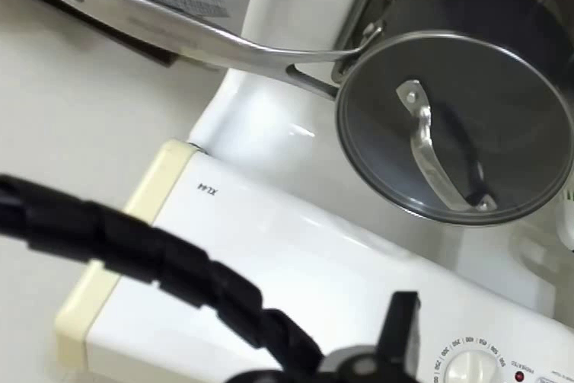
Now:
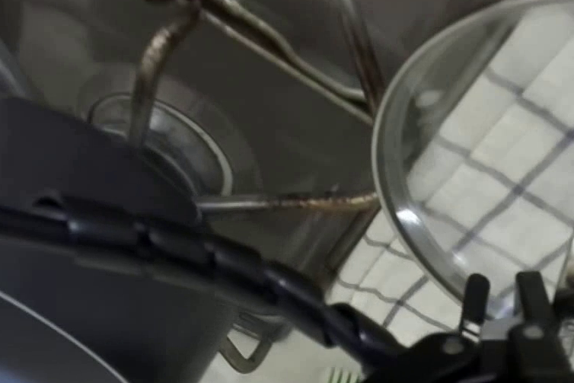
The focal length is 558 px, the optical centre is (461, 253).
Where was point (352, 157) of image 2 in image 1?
out of view
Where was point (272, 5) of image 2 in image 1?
out of view
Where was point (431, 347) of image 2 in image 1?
on the gripper
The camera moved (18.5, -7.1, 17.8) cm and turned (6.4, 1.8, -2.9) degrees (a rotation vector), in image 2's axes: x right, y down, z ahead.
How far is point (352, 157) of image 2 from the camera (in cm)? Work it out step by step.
Same point in image 1: out of view, so can't triangulate
Depth ≈ 26.6 cm
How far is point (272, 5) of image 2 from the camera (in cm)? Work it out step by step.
Same point in image 1: out of view, so can't triangulate
Depth ≈ 20.9 cm
